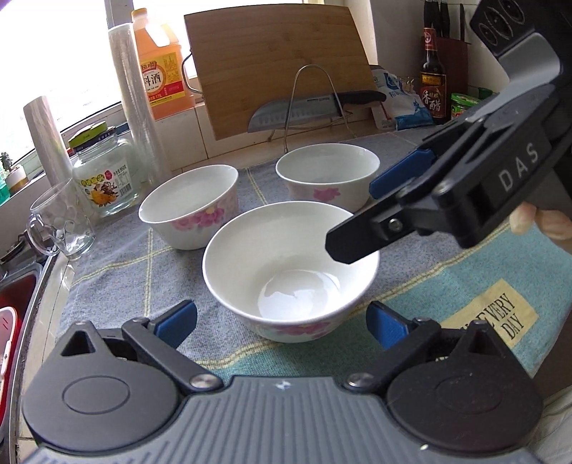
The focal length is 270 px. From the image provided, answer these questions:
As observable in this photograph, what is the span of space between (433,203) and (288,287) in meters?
0.144

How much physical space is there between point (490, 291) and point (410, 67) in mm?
642

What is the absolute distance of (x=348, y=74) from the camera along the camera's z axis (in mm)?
452

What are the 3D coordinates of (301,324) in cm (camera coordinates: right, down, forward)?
(0.9, 4.1, 12.4)

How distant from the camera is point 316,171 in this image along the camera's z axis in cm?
31.2

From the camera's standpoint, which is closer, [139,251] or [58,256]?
[139,251]

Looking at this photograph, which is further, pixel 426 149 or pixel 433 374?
pixel 426 149

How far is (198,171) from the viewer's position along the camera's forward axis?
299mm

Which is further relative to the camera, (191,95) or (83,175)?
(191,95)

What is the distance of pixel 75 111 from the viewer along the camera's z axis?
1.435ft

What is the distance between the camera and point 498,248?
7.98 inches

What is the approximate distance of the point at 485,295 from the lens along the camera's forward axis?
0.167 m

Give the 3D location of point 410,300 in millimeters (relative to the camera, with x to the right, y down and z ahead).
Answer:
(96, 46, 181)

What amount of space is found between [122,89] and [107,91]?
0.234m

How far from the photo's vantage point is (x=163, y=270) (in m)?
0.248

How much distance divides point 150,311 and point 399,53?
74.1cm

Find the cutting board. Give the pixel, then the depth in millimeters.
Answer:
(279, 64), 401 millimeters

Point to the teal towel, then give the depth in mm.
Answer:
(475, 285), 178 mm

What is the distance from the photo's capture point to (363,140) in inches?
17.99
